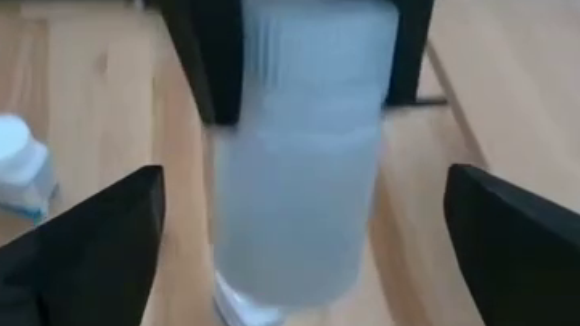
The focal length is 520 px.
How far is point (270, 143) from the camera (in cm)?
9.4
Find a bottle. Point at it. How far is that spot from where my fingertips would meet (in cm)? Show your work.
Where the fingertips would meet: pixel (310, 188), depth ≈ 10.9 cm
Bottle: pixel (299, 161), depth ≈ 9.4 cm
Ahead = object depth − fingertip depth = 9.4 − 10.9 = -1.5 cm
Right of the fingertips ≈ -0.3 cm
Down from the fingertips ≈ -0.7 cm
Straight-line distance = √(ahead² + right² + down²) = √((-1.5)² + (-0.3)² + (-0.7)²) = 1.7 cm
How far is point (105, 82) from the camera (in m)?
0.51
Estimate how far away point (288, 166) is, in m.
0.10
